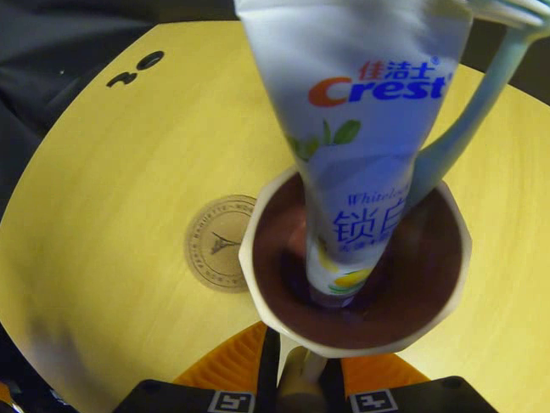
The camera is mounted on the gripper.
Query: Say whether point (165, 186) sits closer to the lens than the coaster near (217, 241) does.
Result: No.
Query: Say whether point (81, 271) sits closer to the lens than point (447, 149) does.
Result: No.
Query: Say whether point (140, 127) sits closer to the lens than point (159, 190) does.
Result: No.
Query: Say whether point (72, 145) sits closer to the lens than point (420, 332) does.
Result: No.
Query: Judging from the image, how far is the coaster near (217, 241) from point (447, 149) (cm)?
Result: 20.5 cm.
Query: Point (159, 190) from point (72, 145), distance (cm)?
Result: 24.9 cm.
